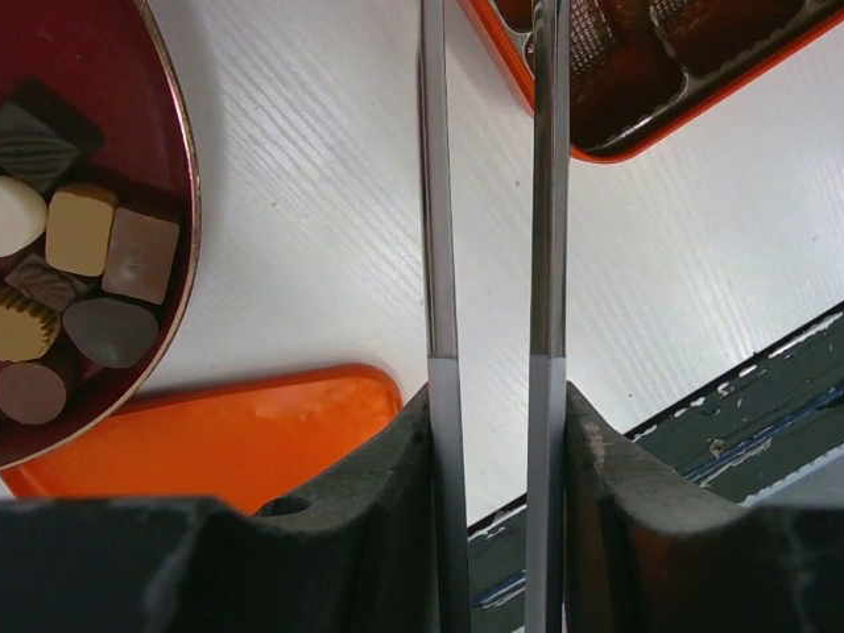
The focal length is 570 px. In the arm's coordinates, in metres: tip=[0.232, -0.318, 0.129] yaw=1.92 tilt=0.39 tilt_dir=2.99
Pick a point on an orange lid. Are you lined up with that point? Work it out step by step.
Orange lid: pixel (228, 442)
Where the gripper would land: (500, 389)
Gap right in the image ~ -0.117 m
Gap up in the image ~ -0.104 m
Image right, in the arm's axes = (cos(yaw), sin(yaw)) = (cos(1.92), sin(1.92)) = (-0.342, 0.940)
Image up, in the arm's axes = (-sin(yaw), cos(yaw)) = (-0.940, -0.342)
Move = gap right * image right + gap up * image up = -0.117 * (-0.342, 0.940) + (-0.104) * (-0.940, -0.342) = (0.138, -0.074) m
New position = tip + move = (0.232, -0.318) + (0.138, -0.074) = (0.370, -0.392) m
Length of the move = sqrt(0.138**2 + (-0.074)**2) = 0.157 m
Lined up (within 0.02 m)? 0.157 >= 0.02, so no
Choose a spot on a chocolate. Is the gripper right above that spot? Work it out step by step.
Chocolate: pixel (38, 139)
Where the gripper would land: (500, 389)
Gap right in the image ~ -0.133 m
Gap up in the image ~ 0.049 m
Image right, in the arm's axes = (cos(yaw), sin(yaw)) = (cos(1.92), sin(1.92)) = (-0.342, 0.940)
Image up, in the arm's axes = (-sin(yaw), cos(yaw)) = (-0.940, -0.342)
Move = gap right * image right + gap up * image up = -0.133 * (-0.342, 0.940) + 0.049 * (-0.940, -0.342) = (-0.001, -0.142) m
New position = tip + move = (0.232, -0.318) + (-0.001, -0.142) = (0.231, -0.460) m
Length of the move = sqrt((-0.001)**2 + (-0.142)**2) = 0.142 m
Lined up (within 0.02 m)? 0.142 >= 0.02, so no
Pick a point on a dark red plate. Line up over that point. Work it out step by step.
Dark red plate: pixel (81, 45)
Where the gripper would land: (500, 389)
Gap right in the image ~ -0.118 m
Gap up in the image ~ 0.075 m
Image right, in the arm's axes = (cos(yaw), sin(yaw)) = (cos(1.92), sin(1.92)) = (-0.342, 0.940)
Image up, in the arm's axes = (-sin(yaw), cos(yaw)) = (-0.940, -0.342)
Move = gap right * image right + gap up * image up = -0.118 * (-0.342, 0.940) + 0.075 * (-0.940, -0.342) = (-0.030, -0.137) m
New position = tip + move = (0.232, -0.318) + (-0.030, -0.137) = (0.202, -0.455) m
Length of the move = sqrt((-0.030)**2 + (-0.137)**2) = 0.140 m
Lined up before moving (within 0.02 m)? 0.140 >= 0.02, so no
